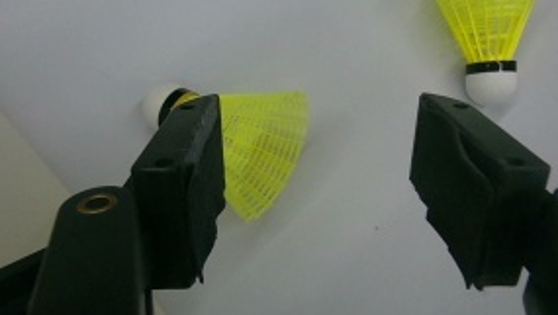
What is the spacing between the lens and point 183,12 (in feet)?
0.829

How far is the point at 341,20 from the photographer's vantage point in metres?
0.257

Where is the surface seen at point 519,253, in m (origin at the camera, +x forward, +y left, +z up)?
(0.080, -0.046, -0.018)

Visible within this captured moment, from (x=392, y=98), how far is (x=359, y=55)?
0.033 m

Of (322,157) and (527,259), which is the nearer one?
(527,259)

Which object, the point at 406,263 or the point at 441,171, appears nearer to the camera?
the point at 441,171

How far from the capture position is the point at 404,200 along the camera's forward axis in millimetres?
232

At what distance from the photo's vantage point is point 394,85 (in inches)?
9.78

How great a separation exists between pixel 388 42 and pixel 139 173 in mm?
213

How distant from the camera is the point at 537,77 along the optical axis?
0.255 meters

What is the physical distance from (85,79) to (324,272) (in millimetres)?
169

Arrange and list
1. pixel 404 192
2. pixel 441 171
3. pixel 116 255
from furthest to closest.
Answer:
pixel 404 192
pixel 441 171
pixel 116 255

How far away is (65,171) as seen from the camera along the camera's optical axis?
0.226 meters

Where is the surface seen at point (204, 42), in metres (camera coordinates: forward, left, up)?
(0.249, 0.044, 0.068)

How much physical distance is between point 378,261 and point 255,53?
13.5 cm

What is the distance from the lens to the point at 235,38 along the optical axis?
9.85 inches

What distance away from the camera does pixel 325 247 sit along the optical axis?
0.735 feet

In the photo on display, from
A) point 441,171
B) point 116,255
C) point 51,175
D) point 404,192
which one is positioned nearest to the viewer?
point 116,255

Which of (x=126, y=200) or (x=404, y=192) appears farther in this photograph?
(x=404, y=192)

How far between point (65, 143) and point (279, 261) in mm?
130

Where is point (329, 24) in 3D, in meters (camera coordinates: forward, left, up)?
(0.256, -0.031, 0.081)

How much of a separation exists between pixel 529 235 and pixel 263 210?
0.155 metres

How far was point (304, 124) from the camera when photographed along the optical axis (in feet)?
0.760
